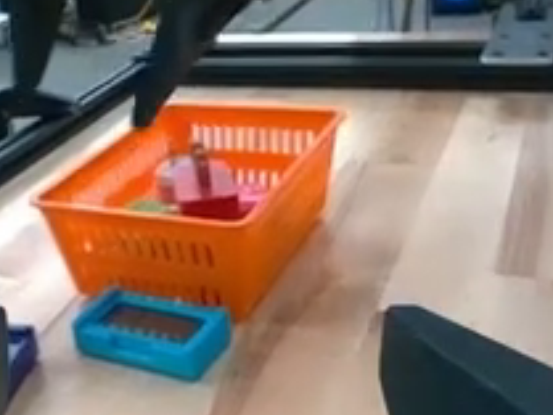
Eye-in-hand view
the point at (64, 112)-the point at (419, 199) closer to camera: The point at (419, 199).
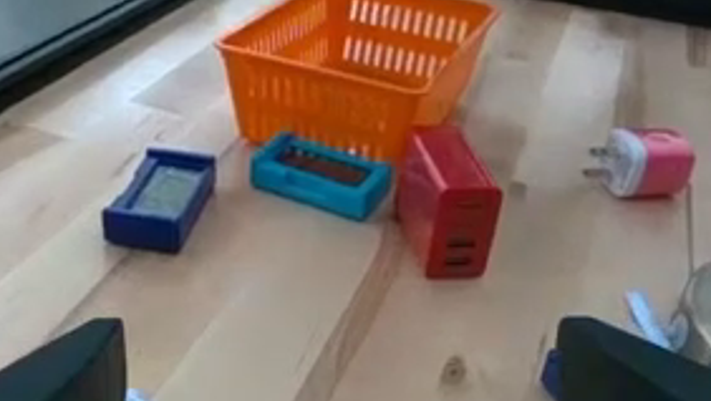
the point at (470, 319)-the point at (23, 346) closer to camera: The point at (23, 346).
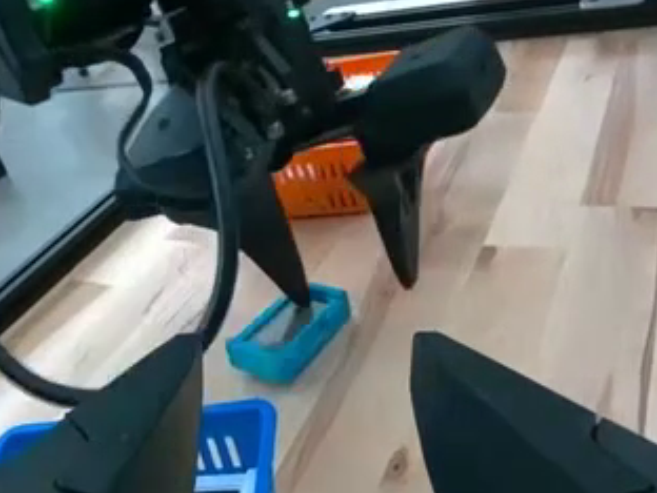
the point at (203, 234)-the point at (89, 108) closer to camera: The point at (203, 234).
